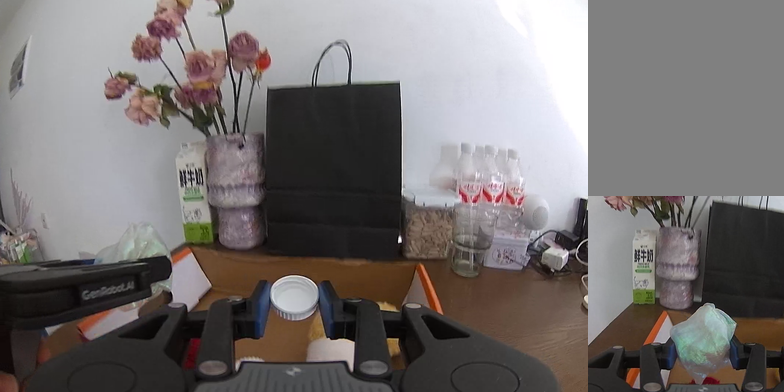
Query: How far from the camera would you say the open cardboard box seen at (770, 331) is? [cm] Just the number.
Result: 32.4
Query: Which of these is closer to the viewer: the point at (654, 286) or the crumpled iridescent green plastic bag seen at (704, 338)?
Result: crumpled iridescent green plastic bag seen at (704, 338)
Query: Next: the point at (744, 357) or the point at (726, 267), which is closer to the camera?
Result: point at (744, 357)
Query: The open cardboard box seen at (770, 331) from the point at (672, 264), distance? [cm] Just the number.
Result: 30.6
